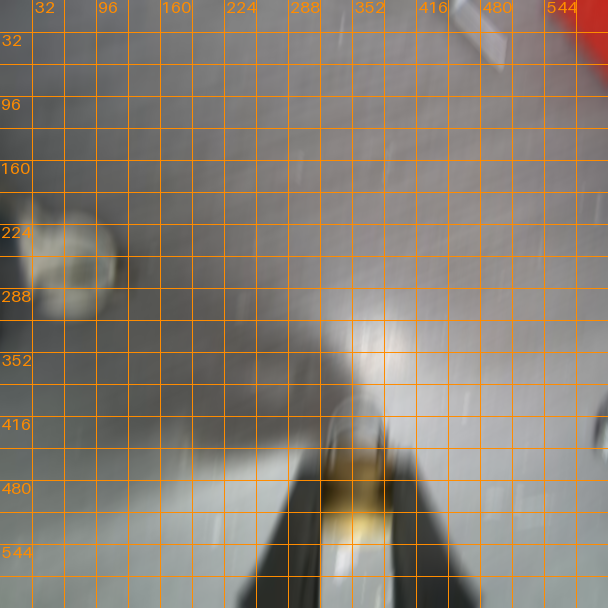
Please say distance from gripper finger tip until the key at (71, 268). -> approx. 3.4 in
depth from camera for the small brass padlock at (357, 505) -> approx. 3.4 in
